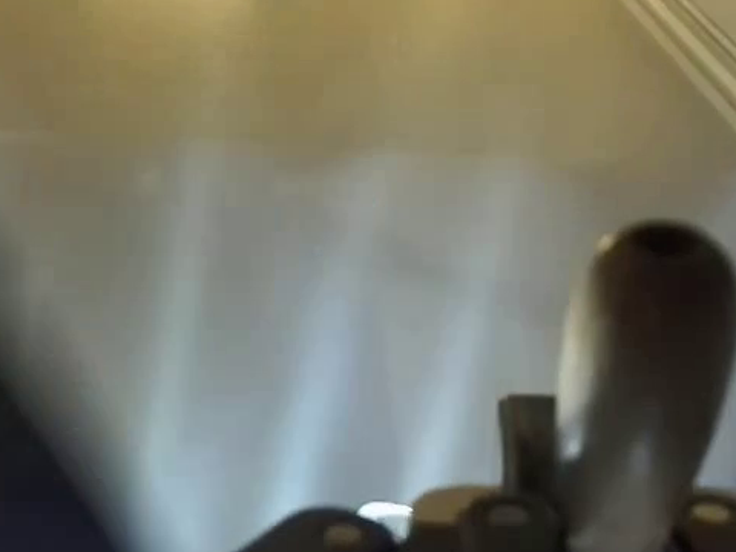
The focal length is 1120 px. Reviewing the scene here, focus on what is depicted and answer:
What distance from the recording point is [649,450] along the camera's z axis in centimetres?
12.1

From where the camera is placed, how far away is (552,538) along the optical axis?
0.410 feet

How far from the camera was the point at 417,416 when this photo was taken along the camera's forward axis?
1.137 m

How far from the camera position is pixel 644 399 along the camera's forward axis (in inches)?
4.69

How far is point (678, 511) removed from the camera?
0.131 m

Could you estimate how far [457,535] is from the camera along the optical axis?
12.6 centimetres
